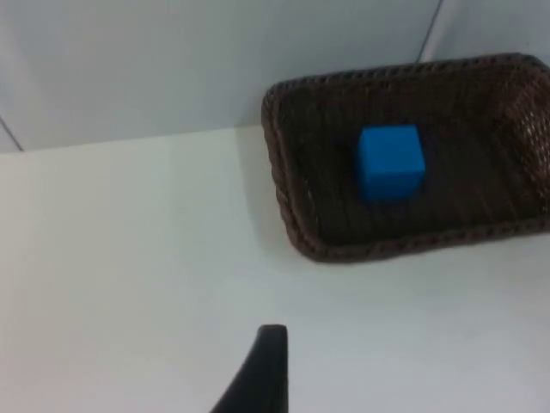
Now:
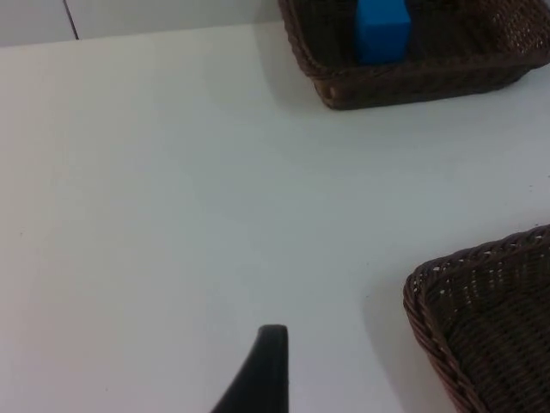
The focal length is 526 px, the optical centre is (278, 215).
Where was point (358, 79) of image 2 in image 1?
[359, 260]
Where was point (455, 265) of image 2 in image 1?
out of view
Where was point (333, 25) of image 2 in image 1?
[331, 137]
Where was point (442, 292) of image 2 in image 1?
out of view
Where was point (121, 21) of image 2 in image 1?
[73, 132]
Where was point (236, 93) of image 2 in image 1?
[213, 234]
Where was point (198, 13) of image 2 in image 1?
[168, 120]
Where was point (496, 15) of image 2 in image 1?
[527, 134]
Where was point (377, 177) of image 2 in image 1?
[378, 366]
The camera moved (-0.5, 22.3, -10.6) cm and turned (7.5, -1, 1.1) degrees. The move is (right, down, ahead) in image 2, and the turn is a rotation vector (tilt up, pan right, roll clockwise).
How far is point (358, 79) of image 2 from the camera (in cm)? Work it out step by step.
Same point in image 1: (359, 260)
Lens distortion: small
With the camera's turn undone = (359, 260) rotated by (-7.5, 1, -1.1) degrees = (372, 329)
Disparity in y = 329 - 79 = 250 px
Pixels from centre = 329 - 215 = 114 px
Depth = (focal length * move down - pixels from centre * move ahead) / disparity = (526 * 22.3 - 114 * (-10.6)) / 250 = (11729.8 - (-1208.4)) / 250 = 12938.2 / 250 = 51.8 cm
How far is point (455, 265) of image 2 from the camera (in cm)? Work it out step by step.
Same point in image 1: out of view, so can't triangulate
Estimated depth ≈ 41.0 cm
